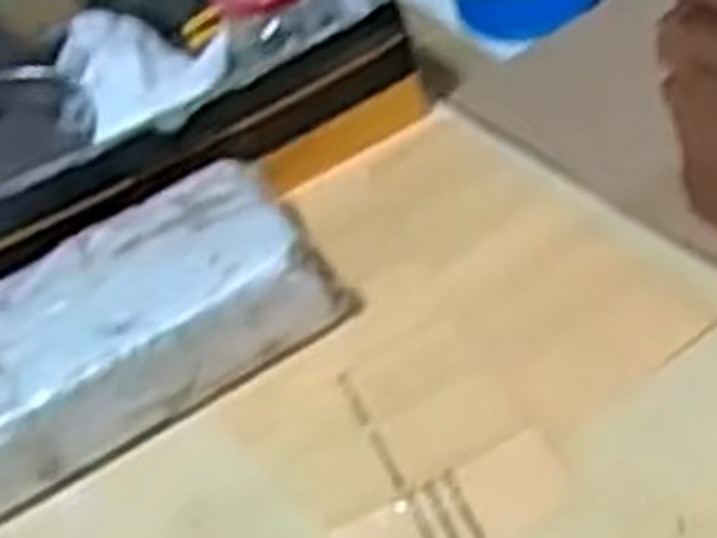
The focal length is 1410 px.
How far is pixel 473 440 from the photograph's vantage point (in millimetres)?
711

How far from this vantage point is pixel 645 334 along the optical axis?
0.726 meters

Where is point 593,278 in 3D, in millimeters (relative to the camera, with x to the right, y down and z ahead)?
(128, 6, 772)

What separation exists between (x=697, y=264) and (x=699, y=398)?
0.316 feet

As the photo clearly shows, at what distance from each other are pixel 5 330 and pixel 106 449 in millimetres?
80

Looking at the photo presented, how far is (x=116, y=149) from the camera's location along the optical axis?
0.814 m

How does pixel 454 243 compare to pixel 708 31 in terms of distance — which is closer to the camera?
pixel 708 31

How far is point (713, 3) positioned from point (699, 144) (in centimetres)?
11.4

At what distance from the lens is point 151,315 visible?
753 millimetres

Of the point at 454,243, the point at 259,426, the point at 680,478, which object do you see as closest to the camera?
the point at 680,478

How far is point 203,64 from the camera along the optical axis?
908mm

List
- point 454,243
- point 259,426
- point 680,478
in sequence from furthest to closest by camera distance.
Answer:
1. point 454,243
2. point 259,426
3. point 680,478

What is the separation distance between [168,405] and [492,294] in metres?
0.177

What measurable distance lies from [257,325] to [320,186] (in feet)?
0.475

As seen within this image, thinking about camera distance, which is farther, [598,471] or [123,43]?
[123,43]

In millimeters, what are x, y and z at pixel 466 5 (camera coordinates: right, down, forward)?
(76, -188, 1007)

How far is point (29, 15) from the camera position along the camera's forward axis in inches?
38.51

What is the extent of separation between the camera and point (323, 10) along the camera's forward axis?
35.51 inches

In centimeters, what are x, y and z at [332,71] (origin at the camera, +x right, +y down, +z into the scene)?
(-1.4, -11.9, 86.8)

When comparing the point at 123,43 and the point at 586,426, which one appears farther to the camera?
the point at 123,43

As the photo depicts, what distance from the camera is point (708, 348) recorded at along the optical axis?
704 mm

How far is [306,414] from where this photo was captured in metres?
0.746

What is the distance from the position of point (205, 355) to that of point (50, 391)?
74mm
